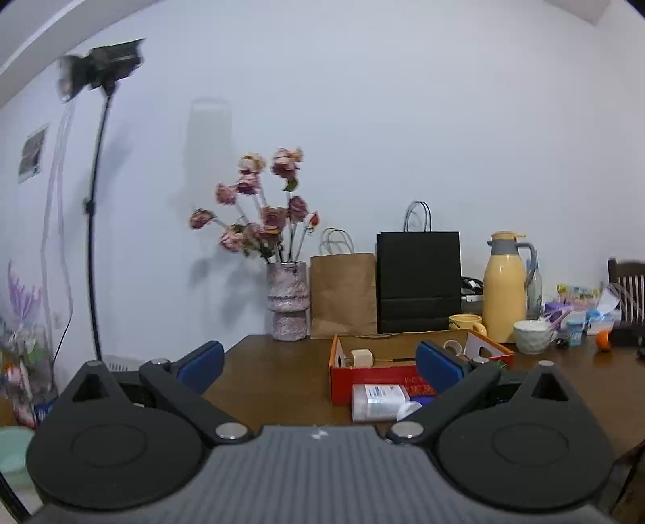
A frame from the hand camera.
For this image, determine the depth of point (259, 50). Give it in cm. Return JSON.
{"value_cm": 99.5}
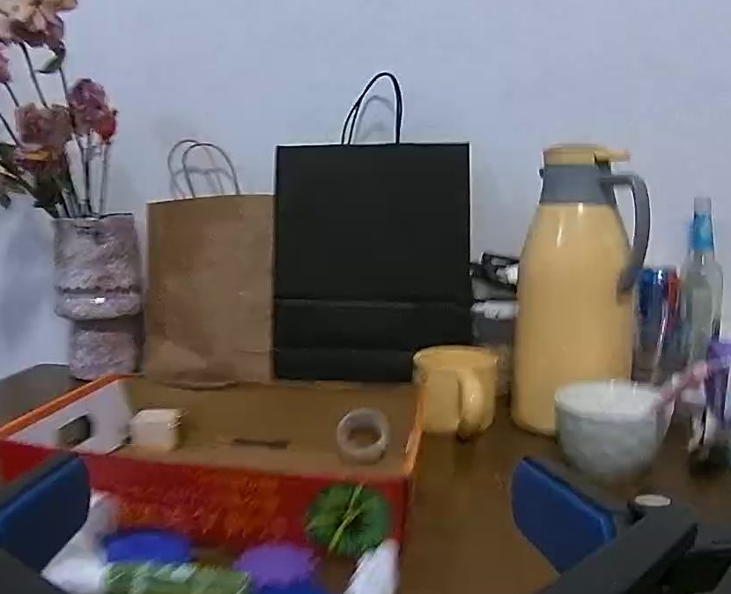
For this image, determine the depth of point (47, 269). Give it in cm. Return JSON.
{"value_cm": 100.1}
